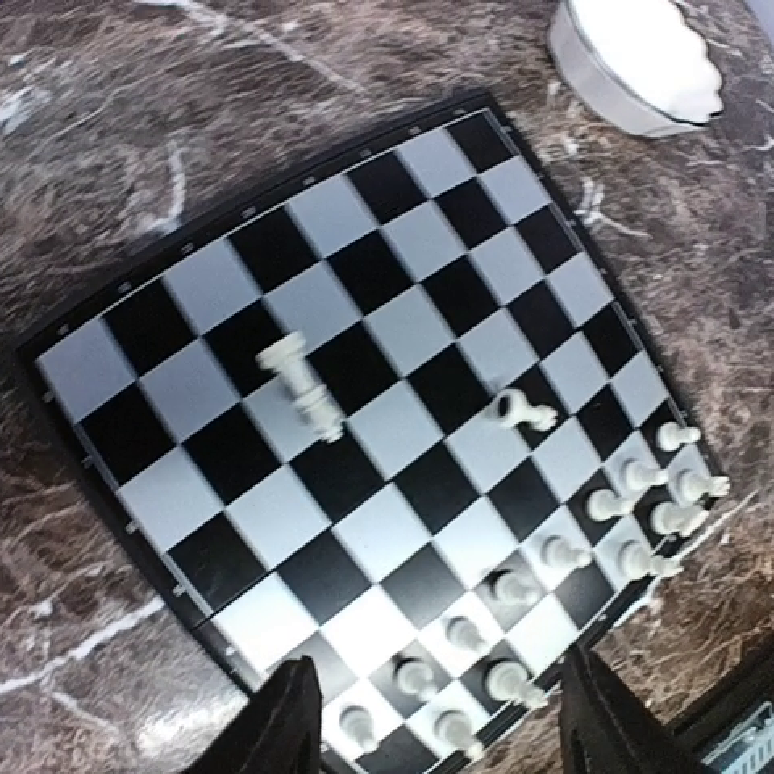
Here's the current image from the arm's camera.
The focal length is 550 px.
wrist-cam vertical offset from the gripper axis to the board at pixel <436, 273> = 33 millimeters up.
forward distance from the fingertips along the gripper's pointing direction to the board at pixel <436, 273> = 192 millimeters.
